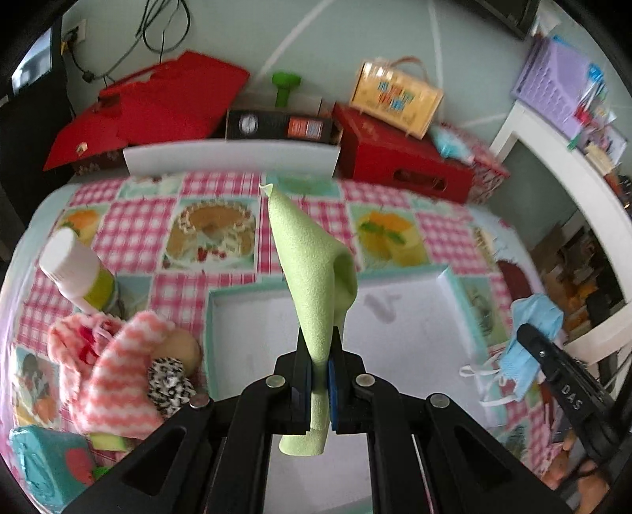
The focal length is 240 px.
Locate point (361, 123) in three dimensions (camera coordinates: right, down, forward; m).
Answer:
(0.103, -0.327, 0.459)

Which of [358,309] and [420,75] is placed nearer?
[358,309]

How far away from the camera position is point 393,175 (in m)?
0.458

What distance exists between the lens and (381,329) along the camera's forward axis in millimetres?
250

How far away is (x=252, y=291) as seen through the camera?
0.744 feet

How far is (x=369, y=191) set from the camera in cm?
37.4

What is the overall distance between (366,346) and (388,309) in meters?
0.054

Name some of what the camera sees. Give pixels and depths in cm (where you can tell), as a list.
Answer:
- checked tablecloth [221, 241]: 27.4 cm
- white tray [446, 277]: 28.9 cm
- light green foam cloth [312, 253]: 8.9 cm
- pink striped sock [115, 368]
- yellow carry box [395, 99]: 43.0 cm
- black box [281, 127]: 34.3 cm

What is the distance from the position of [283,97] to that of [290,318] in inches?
21.88

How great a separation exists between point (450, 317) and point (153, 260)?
375mm

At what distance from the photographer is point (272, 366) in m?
0.209

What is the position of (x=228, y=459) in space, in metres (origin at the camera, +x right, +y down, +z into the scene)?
(-0.020, 0.043, 0.041)

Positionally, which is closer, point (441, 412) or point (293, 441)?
point (441, 412)

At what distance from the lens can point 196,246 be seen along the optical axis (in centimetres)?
26.4

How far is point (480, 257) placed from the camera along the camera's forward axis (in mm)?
359

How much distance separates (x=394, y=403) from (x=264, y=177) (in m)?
0.349

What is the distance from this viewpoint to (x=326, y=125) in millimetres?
361

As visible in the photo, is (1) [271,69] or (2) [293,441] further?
(1) [271,69]
